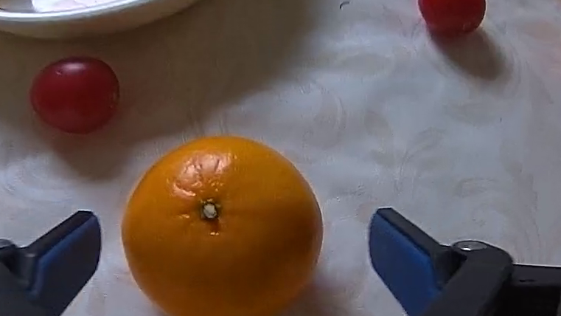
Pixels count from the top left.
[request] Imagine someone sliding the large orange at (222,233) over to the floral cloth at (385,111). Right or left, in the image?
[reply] right
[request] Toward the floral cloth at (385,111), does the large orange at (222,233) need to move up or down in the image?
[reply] up
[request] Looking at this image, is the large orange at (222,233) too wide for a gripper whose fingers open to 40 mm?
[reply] yes
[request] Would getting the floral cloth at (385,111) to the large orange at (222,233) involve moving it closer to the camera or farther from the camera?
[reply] closer
